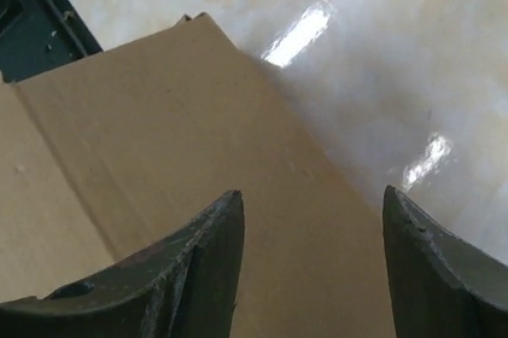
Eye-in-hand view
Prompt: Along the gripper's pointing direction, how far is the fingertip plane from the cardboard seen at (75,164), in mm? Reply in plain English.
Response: In the gripper's forward direction, the gap from the tips to the cardboard seen at (75,164) measures 24 mm.

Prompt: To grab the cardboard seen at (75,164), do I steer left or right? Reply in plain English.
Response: With respect to the fingers, the cardboard seen at (75,164) is located on the left.

